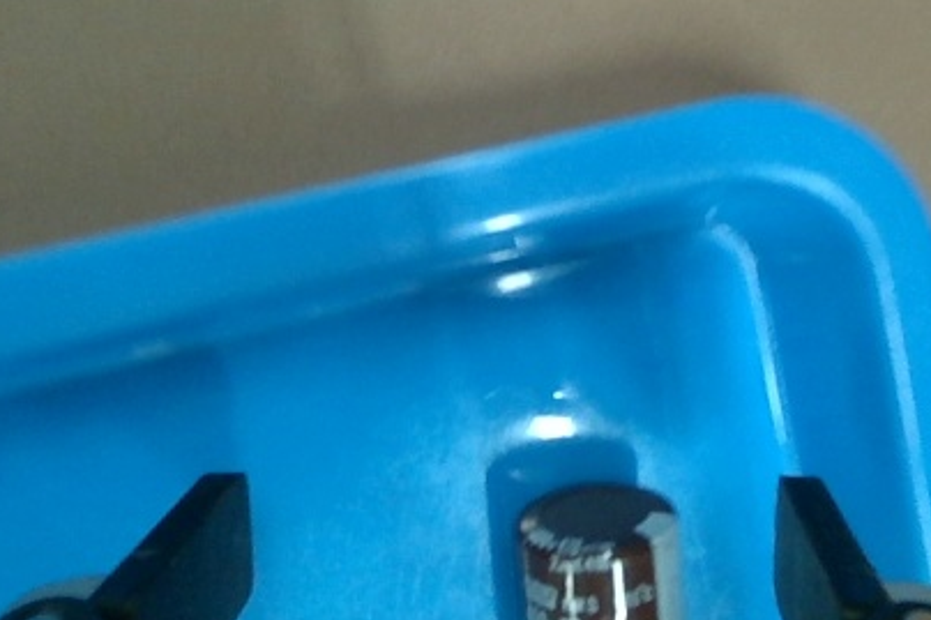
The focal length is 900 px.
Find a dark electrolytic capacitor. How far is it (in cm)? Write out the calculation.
Location: (600, 605)
Opposite edges: (525, 614), (681, 603)
Apparent size = sqrt((681 - 525)**2 + (614 - 603)**2) = 156 px
Actual size ~ 2.7 cm
Distance from the camera = focal length * actual size / apparent size = 900 * 2.7 / 156 = 15.6 cm
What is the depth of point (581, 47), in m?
0.172
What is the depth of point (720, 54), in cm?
17.8
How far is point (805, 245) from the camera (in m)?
0.164
